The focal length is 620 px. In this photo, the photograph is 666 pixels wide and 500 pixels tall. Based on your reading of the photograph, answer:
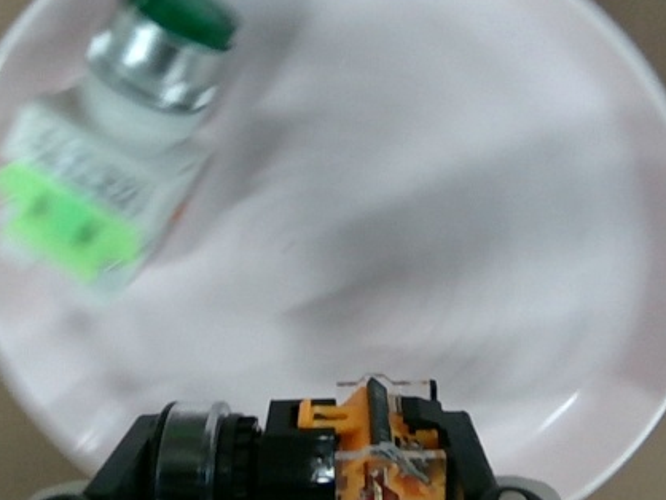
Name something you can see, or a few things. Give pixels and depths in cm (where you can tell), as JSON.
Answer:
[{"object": "pink plate", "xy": [497, 195], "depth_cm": 15.3}, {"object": "green-and-clear component", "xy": [117, 155]}, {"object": "orange switch", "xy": [340, 488], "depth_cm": 13.4}]

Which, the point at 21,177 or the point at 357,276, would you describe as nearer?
the point at 21,177

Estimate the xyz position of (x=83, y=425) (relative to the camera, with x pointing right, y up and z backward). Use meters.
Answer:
(-0.076, -0.053, -0.191)

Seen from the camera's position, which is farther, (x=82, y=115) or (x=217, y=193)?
(x=217, y=193)

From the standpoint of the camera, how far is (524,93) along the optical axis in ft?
0.457

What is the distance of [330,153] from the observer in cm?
15.5

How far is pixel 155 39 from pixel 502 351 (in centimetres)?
12.0

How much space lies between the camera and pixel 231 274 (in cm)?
17.5

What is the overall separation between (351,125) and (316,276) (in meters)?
0.044

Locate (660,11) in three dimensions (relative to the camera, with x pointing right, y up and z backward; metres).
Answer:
(0.073, 0.053, -0.131)

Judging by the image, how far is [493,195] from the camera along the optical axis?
0.503 ft

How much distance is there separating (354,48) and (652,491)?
0.533 ft

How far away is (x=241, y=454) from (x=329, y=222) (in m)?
0.061

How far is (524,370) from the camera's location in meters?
0.174

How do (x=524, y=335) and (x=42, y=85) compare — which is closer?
(x=42, y=85)

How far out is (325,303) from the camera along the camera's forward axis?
17.5 cm

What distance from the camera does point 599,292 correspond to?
0.521ft

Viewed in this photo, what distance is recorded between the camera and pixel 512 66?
5.37 inches
